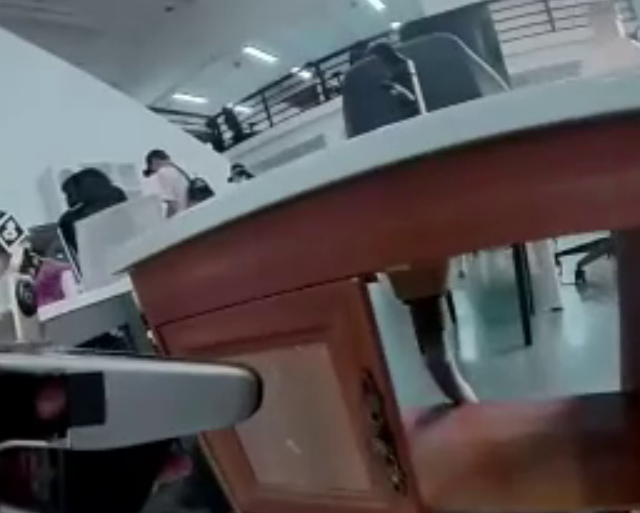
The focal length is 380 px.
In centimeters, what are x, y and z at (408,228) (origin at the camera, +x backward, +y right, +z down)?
(-28.7, 6.6, -2.2)

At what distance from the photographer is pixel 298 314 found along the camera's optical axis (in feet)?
1.14

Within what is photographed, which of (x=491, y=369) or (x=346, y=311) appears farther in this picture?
(x=491, y=369)

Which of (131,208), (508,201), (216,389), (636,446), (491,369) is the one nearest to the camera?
(216,389)

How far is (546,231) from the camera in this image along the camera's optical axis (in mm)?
239

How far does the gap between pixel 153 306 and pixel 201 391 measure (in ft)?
1.14

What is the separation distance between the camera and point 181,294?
417mm

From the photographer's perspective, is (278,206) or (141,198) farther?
(141,198)

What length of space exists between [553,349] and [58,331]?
4.185 ft

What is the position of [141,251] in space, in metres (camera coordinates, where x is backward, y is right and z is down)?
(-0.412, -0.194, -0.012)

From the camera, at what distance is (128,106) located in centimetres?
456.8

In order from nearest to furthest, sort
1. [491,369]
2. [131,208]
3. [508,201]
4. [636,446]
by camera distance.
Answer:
[508,201] < [636,446] < [491,369] < [131,208]

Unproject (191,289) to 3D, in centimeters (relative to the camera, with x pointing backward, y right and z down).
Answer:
(-40.8, -13.8, 3.1)

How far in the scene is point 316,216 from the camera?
1.057ft

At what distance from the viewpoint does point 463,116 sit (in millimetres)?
241

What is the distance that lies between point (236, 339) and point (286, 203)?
0.508 feet

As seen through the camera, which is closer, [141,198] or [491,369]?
[491,369]

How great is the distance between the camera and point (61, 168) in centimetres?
350.1

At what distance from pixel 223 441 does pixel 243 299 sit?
20.8 centimetres

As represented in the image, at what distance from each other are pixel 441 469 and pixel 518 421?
135mm

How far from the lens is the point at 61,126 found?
3.63m

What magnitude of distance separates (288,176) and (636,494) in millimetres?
434

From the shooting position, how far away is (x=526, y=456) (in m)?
0.35
